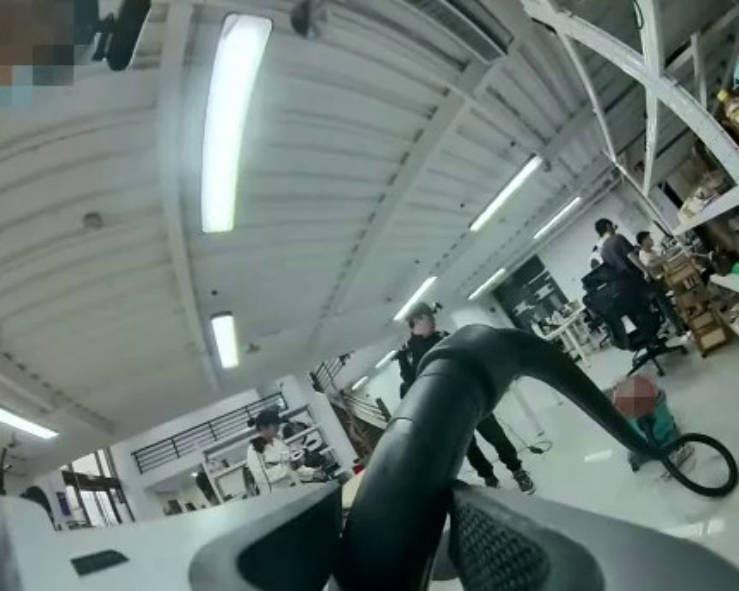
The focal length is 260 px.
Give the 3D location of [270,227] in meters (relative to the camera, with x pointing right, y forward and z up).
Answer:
(-0.872, 2.311, 0.620)

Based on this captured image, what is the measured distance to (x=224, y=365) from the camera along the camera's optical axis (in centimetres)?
296.4

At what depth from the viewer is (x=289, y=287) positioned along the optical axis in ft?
10.327

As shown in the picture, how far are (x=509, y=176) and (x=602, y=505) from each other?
3812mm

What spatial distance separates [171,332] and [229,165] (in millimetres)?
2064

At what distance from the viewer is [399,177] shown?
2.474 m

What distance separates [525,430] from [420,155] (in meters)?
3.071

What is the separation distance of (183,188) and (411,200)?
86.53 inches

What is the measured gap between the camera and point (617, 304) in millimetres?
1729

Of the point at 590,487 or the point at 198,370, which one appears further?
the point at 198,370

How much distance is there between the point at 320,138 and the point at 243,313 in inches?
82.66

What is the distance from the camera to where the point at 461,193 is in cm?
322.3

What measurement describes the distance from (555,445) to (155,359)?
429.8 centimetres

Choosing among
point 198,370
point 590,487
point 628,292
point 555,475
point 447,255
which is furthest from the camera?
point 447,255

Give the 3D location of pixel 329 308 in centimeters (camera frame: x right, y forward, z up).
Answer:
(-61.8, 399.3, -18.7)

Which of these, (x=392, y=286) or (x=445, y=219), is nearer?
(x=445, y=219)

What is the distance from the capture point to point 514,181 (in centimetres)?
271.6

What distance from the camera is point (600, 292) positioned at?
182.8cm

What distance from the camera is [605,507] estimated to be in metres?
0.692

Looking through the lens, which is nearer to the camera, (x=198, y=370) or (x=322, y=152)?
(x=322, y=152)

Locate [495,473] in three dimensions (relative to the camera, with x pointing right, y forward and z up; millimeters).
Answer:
(1143, 1813, -1570)

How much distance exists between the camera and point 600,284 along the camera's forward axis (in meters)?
1.828

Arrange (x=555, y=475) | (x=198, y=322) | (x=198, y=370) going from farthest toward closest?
1. (x=198, y=370)
2. (x=198, y=322)
3. (x=555, y=475)
